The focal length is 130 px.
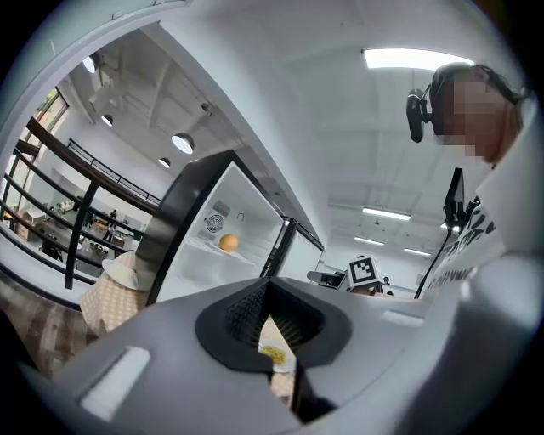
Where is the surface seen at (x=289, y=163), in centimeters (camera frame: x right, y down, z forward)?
(29.3, -87.9, 201.7)

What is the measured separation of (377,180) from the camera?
2.82m

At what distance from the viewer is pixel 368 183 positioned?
10.065ft

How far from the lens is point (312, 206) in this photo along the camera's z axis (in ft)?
10.64

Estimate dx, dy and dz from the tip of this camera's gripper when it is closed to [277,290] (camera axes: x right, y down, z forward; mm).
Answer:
(-3, 4, -17)

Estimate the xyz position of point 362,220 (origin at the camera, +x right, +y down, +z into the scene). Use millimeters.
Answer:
(3689, 158, 4579)

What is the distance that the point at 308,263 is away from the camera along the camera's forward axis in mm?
707

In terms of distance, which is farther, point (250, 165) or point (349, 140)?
point (250, 165)

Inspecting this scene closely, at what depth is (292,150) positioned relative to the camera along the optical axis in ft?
6.67

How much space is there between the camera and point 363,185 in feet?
10.64

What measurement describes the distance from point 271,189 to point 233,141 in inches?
82.88

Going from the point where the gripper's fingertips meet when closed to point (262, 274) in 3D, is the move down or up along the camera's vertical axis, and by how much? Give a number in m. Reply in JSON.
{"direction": "down", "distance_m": 0.204}

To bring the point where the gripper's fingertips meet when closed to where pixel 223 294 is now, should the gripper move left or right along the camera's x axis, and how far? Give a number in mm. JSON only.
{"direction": "left", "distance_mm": 40}

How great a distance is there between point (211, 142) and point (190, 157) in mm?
1615

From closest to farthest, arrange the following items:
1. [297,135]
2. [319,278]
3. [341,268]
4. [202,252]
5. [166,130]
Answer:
[319,278], [202,252], [297,135], [166,130], [341,268]

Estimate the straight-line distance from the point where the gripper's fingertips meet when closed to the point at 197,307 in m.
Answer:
0.07

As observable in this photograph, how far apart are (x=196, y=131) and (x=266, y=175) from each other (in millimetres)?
2514

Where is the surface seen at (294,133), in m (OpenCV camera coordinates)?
(0.398, -1.448, 1.992)

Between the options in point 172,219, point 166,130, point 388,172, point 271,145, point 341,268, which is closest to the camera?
point 172,219

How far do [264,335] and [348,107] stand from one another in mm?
3170

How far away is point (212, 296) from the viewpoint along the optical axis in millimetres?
71

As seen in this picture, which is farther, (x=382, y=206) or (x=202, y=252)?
(x=382, y=206)

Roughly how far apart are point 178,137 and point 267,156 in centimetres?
191.0

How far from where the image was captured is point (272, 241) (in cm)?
57.4

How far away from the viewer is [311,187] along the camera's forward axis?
2.97m

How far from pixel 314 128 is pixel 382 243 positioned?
6.16 meters

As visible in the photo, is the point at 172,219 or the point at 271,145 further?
the point at 271,145
